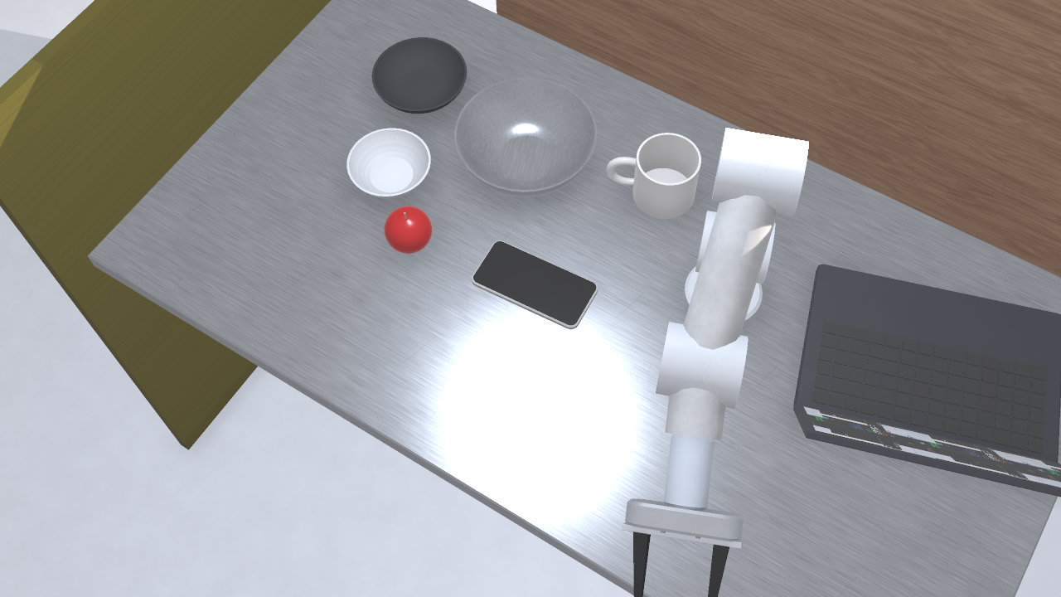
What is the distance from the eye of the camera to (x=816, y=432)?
45.74 inches

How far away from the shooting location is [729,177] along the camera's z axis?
1.061 m

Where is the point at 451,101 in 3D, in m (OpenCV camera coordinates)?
(-0.108, -0.268, 1.554)

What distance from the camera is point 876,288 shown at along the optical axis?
4.649 ft

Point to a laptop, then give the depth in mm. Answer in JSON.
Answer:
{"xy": [932, 378], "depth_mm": 1354}

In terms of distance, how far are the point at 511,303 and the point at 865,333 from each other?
43.5 centimetres

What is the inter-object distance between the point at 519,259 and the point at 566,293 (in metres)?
0.078

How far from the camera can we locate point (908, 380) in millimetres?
1355

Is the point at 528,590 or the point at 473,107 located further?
the point at 528,590

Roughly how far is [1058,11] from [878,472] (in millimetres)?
694

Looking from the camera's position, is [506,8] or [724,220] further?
[506,8]

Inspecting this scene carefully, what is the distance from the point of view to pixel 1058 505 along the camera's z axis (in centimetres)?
211.8

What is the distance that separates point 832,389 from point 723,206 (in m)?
0.371

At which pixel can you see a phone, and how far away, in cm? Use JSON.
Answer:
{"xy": [535, 284], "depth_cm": 143.3}

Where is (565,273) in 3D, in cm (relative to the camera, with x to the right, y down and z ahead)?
(4.4, -3.2, 144.0)

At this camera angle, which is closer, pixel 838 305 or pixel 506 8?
pixel 838 305

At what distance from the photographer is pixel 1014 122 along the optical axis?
5.639ft

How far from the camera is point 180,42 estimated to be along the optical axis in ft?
5.300

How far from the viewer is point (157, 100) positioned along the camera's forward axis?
1633 mm
